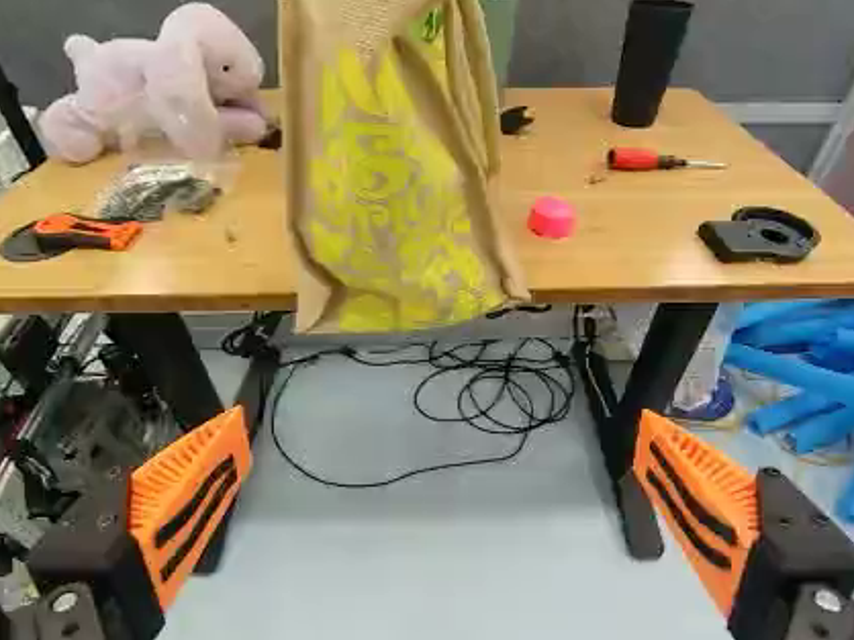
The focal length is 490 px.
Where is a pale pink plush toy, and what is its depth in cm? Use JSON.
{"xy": [182, 86], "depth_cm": 61.5}
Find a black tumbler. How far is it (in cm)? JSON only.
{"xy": [658, 21], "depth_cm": 69.0}
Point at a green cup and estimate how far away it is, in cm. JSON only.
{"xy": [499, 1], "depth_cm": 72.3}
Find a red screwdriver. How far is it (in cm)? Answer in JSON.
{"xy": [622, 158], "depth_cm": 66.8}
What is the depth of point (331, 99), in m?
0.30
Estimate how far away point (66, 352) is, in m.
0.83
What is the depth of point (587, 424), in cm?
122.3
